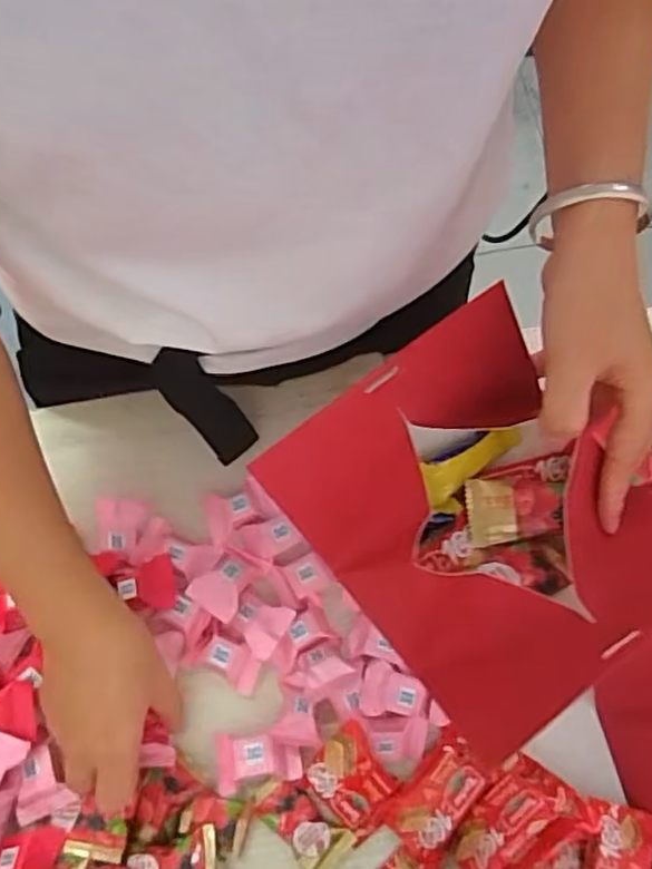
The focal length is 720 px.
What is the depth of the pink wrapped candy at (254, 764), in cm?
45.2
